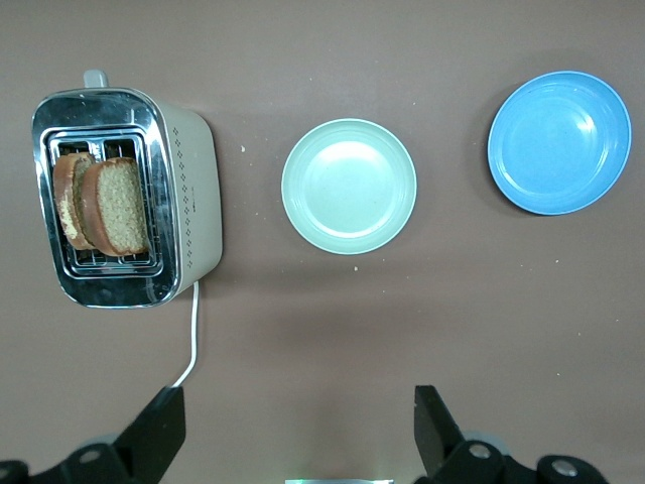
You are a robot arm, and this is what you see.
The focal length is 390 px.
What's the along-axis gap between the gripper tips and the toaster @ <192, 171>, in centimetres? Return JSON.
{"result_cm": 34}
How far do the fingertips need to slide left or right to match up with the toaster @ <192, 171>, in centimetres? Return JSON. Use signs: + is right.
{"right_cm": -16}
